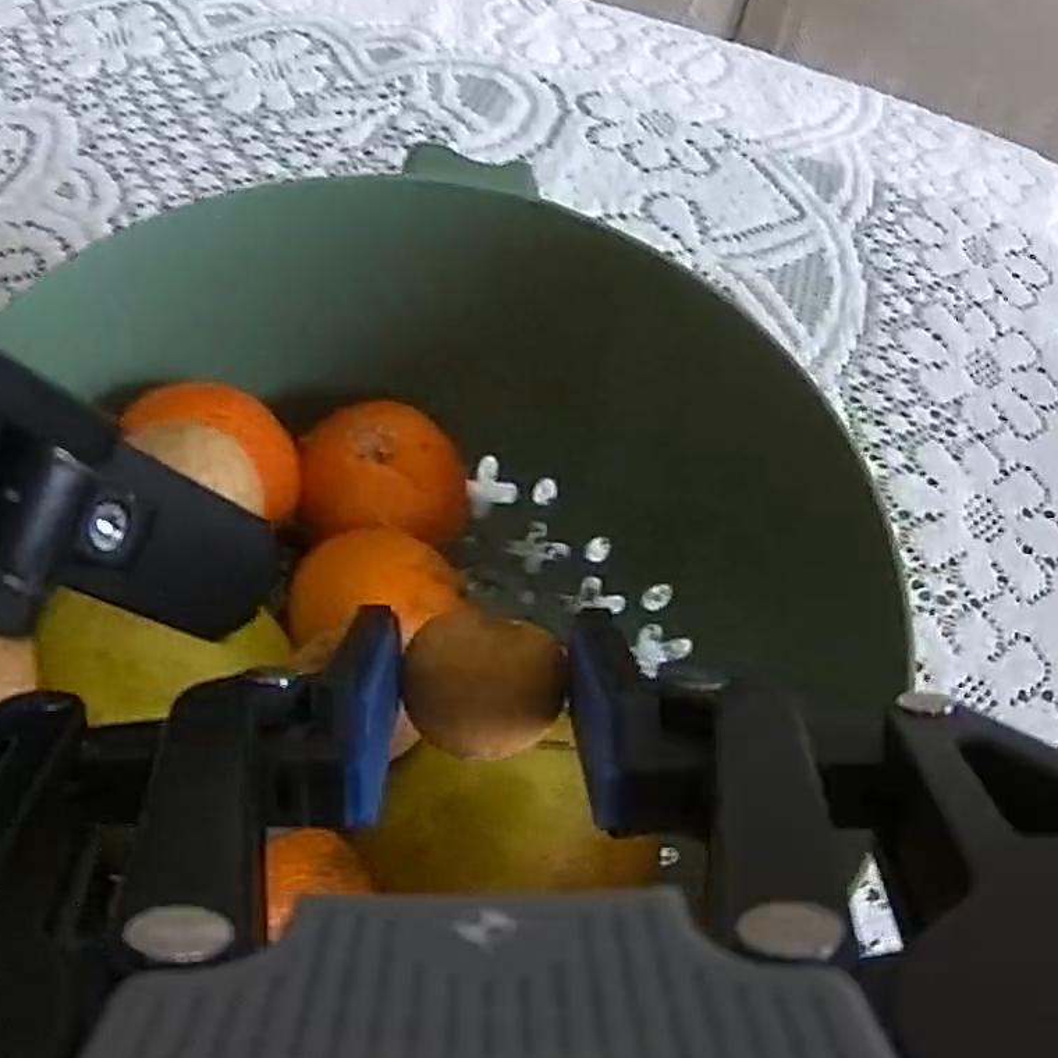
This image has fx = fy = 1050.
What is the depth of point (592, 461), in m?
0.267
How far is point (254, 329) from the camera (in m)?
0.253
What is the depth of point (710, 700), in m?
0.101
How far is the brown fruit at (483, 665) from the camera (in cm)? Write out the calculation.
Physical span ≈ 2.1 cm
Edges: (483, 613), (483, 759)
Span in the image = 759 - 613 = 146 px
Distance from the camera = focal length × physical span / span in the image = 1050 × 2.1 / 146 = 15.1 cm
